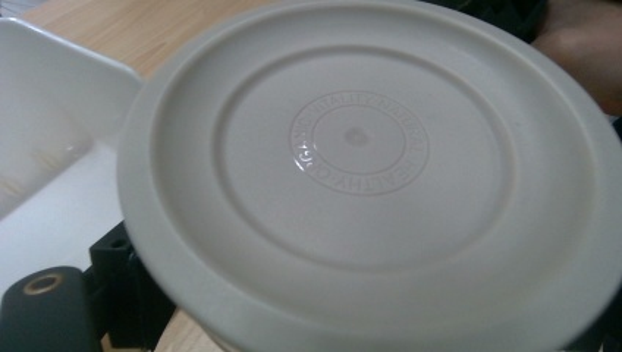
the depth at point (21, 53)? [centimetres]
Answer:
18 centimetres
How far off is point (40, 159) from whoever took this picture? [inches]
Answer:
8 inches
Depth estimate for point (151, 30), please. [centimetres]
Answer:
35 centimetres
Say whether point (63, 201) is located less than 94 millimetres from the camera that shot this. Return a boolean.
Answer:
false
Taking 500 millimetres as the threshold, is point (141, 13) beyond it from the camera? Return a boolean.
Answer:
false
